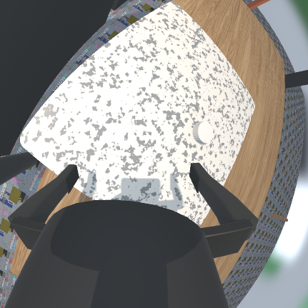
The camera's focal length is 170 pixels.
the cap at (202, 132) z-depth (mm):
279
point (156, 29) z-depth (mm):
243
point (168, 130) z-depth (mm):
264
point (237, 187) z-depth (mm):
368
